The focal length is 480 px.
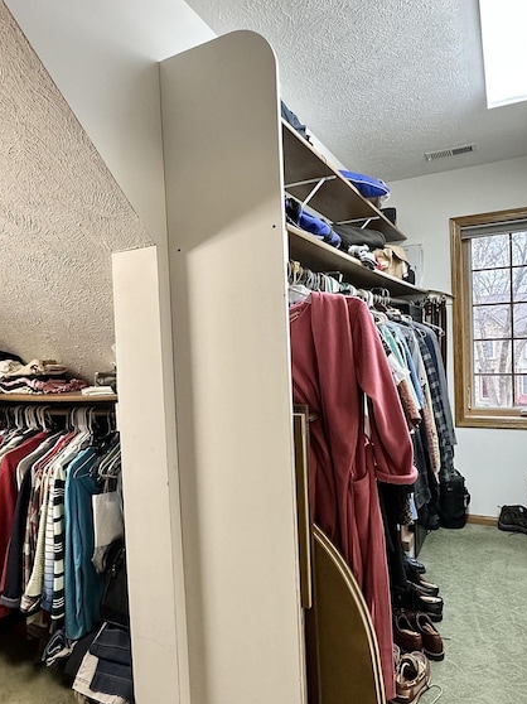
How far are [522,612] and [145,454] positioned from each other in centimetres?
207

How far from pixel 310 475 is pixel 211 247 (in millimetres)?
812

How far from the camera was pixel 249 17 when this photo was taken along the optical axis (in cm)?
186

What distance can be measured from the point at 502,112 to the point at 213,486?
259 centimetres

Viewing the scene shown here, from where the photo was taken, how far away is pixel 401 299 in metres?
3.51

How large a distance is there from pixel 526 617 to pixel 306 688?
56.7 inches

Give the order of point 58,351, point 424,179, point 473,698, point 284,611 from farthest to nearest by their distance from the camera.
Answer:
point 424,179, point 58,351, point 473,698, point 284,611

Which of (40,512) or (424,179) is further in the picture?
(424,179)

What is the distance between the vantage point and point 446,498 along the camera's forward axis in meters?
3.44

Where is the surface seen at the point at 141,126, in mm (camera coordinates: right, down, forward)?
(-369, -676, 1469)

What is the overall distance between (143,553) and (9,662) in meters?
1.13

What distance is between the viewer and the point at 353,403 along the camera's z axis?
1.60m

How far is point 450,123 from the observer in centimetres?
283

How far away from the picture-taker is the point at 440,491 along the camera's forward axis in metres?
3.44

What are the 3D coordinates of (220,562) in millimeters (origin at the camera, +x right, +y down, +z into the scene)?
(-138, 661, 1497)

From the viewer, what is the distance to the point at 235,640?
4.84 ft

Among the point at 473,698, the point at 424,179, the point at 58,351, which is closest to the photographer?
the point at 473,698

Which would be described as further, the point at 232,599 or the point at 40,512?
the point at 40,512

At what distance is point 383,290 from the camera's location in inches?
118

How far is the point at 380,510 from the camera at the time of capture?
1733 mm

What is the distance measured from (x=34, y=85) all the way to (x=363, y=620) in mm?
1749

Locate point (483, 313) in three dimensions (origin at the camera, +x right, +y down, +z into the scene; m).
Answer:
(1.65, -0.28, 3.69)

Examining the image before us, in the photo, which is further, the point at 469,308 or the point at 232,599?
the point at 469,308
